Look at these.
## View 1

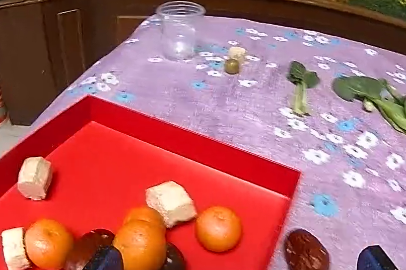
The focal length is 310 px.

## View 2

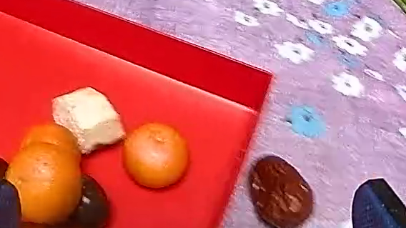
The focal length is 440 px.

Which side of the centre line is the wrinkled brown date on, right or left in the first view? right
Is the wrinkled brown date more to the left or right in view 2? right
